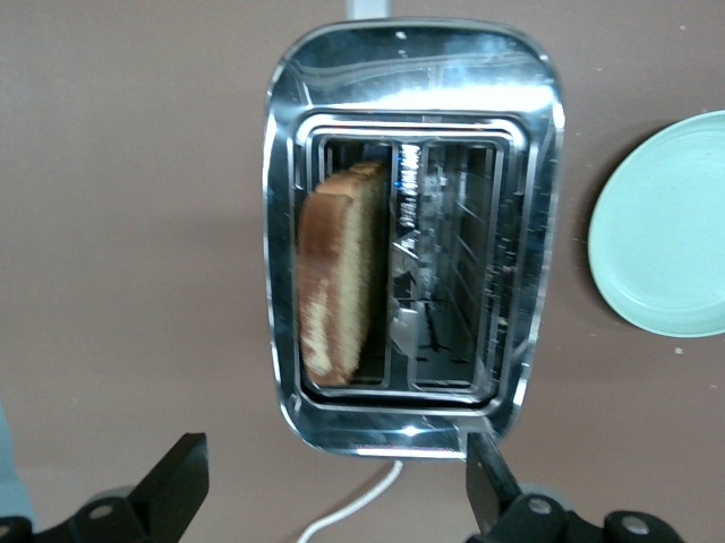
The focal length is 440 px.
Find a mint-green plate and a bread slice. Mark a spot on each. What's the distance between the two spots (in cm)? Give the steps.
Mint-green plate: pixel (658, 220), depth ≈ 39.2 cm
Bread slice: pixel (341, 268), depth ≈ 19.4 cm
Offset across the image ≈ 27.9 cm
Depth offset = 39.2 − 19.4 = 19.8 cm
Total distance = √(offset across the image² + depth offset²) = √(27.9² + 19.8²) = 34.2 cm
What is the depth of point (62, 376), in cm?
47.9
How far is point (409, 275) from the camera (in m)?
0.24
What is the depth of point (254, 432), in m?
0.49
